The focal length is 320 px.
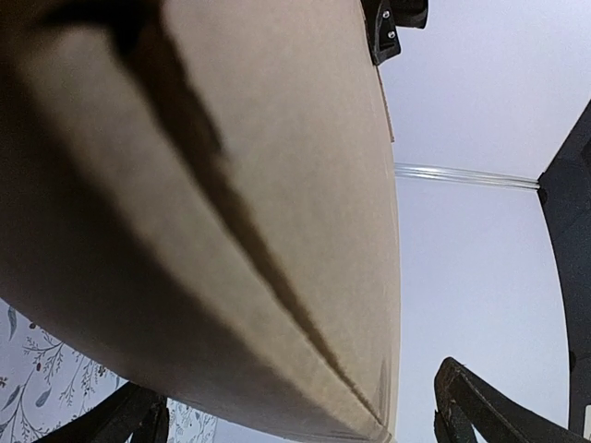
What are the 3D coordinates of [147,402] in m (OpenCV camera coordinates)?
(-0.043, 0.053, 0.073)

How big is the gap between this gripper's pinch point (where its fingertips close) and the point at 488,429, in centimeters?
6.1

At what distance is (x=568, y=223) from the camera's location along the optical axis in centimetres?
187.5

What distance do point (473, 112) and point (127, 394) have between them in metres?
0.896

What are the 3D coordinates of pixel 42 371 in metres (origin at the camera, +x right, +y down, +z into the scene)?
(-0.246, 0.147, 0.210)

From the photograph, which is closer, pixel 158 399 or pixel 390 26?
pixel 158 399

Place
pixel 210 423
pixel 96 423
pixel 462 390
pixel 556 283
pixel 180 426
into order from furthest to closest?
pixel 556 283
pixel 210 423
pixel 180 426
pixel 462 390
pixel 96 423

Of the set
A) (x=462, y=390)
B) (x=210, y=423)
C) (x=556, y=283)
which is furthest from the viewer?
(x=556, y=283)

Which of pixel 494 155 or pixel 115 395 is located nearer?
pixel 115 395

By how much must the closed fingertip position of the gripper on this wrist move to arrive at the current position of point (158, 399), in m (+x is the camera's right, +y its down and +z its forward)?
(-0.044, 0.003, -0.013)

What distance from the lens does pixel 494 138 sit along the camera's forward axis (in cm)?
77.9

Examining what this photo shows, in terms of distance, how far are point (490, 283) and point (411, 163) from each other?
0.445 meters

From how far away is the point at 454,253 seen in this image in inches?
32.22

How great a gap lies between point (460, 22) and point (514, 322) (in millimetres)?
764

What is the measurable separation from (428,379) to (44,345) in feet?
2.511

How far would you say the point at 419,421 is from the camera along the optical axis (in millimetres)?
607

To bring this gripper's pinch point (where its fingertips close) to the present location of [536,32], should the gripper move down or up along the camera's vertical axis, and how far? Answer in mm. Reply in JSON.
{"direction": "up", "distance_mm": 466}

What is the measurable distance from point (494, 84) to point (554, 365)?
77.1 cm

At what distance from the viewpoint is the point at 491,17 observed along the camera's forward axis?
18.99 inches

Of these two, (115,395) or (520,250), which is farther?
(520,250)

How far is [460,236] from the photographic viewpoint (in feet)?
2.764

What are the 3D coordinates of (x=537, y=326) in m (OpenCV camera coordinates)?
(0.677, 0.299, 0.670)

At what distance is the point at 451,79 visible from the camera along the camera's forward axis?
653mm

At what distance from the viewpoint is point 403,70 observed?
0.666m

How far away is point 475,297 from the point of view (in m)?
0.746

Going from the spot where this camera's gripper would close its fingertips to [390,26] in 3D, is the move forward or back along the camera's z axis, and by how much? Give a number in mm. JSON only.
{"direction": "forward", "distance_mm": 145}
